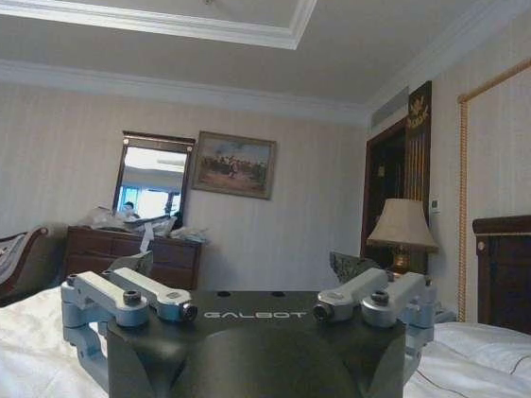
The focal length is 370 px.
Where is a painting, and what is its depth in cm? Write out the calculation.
Position in the image: (233, 165)
Opposite edges: (196, 159), (272, 170)
Size in the image = sqrt((272 - 196)^2 + (170 - 159)^2) = 77 px
Actual size ≈ 79.0 cm
Distance = focal length * actual size / size in the image = 370 * 79.0 / 77 = 379.6 cm
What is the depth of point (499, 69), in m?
2.056
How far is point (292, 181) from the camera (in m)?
3.825
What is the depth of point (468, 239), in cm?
212.8
